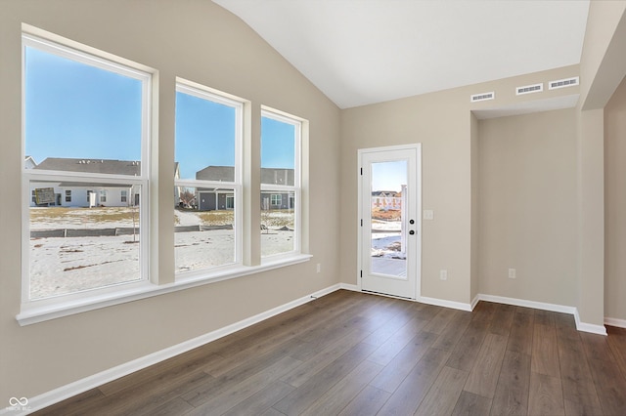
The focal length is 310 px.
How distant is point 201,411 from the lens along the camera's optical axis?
2002mm

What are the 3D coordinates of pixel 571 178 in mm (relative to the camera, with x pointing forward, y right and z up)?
(3830, 3158, 364)

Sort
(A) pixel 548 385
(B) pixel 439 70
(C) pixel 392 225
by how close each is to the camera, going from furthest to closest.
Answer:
(C) pixel 392 225 → (B) pixel 439 70 → (A) pixel 548 385

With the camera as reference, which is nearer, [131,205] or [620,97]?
[131,205]

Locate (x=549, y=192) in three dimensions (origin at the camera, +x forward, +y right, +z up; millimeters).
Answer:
(3957, 2979, 191)

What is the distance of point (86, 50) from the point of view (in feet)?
7.48

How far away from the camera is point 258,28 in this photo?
3.45 meters

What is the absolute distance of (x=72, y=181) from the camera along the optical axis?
7.45 feet

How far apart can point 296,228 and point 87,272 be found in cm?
247

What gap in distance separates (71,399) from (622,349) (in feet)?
14.7

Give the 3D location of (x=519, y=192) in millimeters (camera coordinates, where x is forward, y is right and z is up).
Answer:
(4125, 2720, 199)

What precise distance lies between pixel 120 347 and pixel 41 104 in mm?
1833

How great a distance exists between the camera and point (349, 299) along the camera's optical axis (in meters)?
4.39

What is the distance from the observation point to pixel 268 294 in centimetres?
368

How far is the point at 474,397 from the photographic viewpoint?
214cm

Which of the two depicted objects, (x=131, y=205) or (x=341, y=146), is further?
(x=341, y=146)

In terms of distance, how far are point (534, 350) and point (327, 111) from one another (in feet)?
12.3

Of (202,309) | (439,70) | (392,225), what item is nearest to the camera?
(202,309)

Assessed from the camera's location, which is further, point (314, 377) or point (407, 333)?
point (407, 333)

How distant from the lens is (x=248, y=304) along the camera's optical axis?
3430mm

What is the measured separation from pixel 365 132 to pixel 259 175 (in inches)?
78.1

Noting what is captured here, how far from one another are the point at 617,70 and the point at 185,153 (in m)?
3.60

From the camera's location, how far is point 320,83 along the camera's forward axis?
14.3 feet
